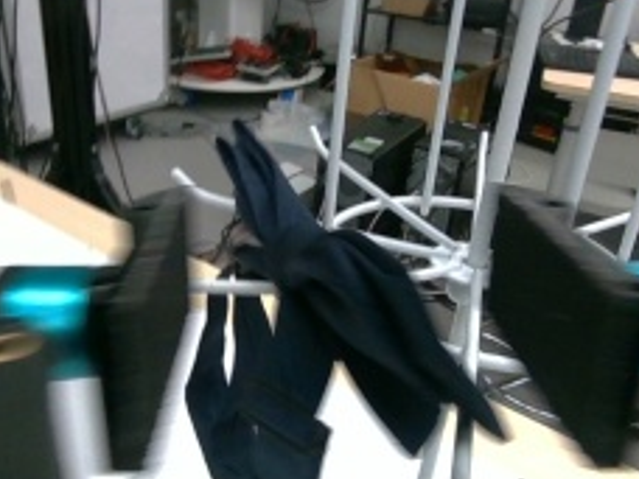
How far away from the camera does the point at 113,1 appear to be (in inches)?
87.24

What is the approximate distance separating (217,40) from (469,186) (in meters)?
1.791

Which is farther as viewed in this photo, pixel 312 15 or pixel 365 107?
pixel 312 15

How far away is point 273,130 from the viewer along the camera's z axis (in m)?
2.690

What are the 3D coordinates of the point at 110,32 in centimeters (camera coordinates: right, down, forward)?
(-80.6, -80.0, 226.0)

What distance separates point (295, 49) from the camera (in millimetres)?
3152

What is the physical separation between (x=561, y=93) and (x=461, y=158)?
0.476m

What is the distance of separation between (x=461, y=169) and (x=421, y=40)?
5.177ft

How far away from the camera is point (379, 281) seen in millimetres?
129

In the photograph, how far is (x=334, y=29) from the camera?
3357 millimetres

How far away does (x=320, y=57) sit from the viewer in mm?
3293

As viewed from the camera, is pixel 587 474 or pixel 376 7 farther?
pixel 376 7

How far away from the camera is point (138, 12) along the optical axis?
233.1 cm

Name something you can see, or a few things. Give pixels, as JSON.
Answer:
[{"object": "dark navy bow tie", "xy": [315, 309]}]

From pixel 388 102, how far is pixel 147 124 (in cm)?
104.8

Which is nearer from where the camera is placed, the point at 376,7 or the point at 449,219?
the point at 449,219

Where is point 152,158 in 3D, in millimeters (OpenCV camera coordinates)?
(-656, -319, 2339)

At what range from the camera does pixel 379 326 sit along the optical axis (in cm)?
12.9
